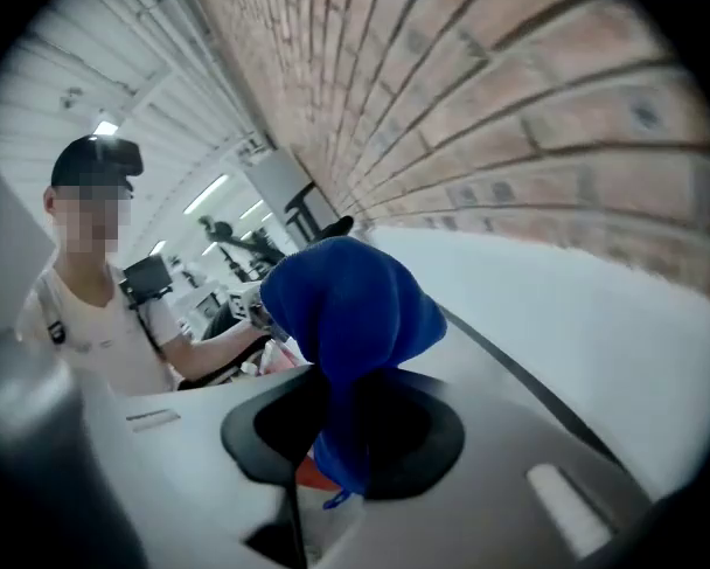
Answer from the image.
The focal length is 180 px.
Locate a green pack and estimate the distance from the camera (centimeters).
I can't spot any green pack.
